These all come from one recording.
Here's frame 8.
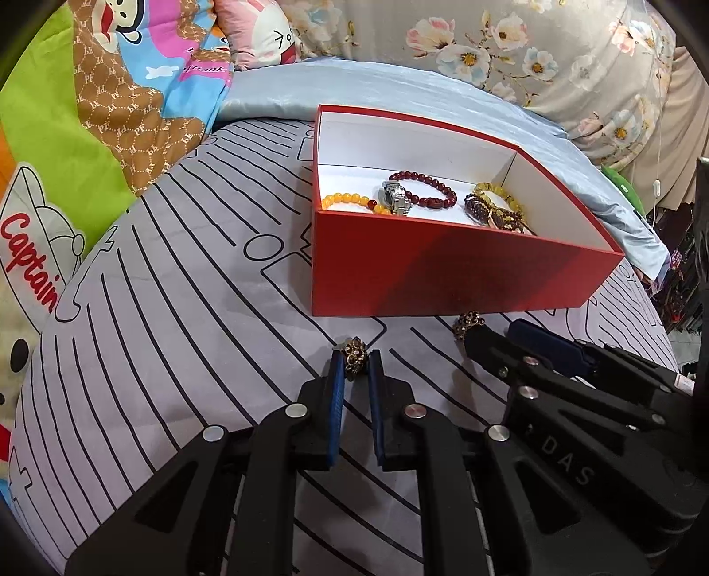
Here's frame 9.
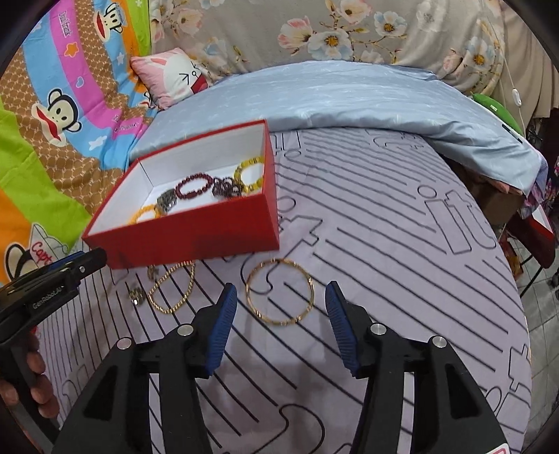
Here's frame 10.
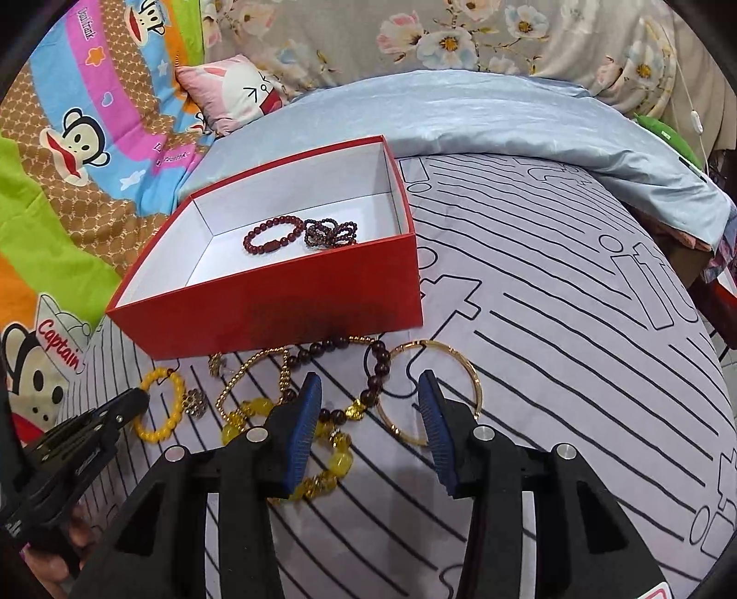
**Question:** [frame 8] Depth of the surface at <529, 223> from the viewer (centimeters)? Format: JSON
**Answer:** {"estimate_cm": 24.6}

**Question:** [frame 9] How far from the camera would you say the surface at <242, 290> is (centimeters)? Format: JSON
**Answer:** {"estimate_cm": 18.2}

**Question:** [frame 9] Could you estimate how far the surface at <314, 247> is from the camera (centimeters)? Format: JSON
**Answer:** {"estimate_cm": 19.7}

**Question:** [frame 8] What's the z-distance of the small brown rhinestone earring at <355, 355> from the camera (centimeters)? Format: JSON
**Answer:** {"estimate_cm": 12.7}

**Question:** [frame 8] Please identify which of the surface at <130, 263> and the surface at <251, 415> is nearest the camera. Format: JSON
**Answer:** {"estimate": "surface at <251, 415>"}

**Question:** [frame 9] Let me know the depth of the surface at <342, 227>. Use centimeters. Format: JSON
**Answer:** {"estimate_cm": 20.6}

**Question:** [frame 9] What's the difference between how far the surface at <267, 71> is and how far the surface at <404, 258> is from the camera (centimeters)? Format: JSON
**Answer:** {"estimate_cm": 66.9}

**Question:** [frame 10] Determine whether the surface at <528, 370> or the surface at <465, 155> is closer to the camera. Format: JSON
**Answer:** {"estimate": "surface at <528, 370>"}

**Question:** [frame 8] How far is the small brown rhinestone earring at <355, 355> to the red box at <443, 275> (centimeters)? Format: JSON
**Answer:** {"estimate_cm": 5.7}

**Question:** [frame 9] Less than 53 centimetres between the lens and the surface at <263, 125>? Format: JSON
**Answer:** {"estimate": true}

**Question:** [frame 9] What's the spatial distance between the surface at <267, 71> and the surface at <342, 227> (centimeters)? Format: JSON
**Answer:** {"estimate_cm": 102.3}

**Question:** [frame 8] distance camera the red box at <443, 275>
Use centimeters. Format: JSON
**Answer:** {"estimate_cm": 12.5}

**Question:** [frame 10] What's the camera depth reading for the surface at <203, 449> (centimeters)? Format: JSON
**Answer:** {"estimate_cm": 14.2}

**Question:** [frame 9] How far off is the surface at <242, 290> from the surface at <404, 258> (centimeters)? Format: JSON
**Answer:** {"estimate_cm": 14.5}

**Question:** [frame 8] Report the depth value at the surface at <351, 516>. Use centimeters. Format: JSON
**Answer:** {"estimate_cm": 8.3}

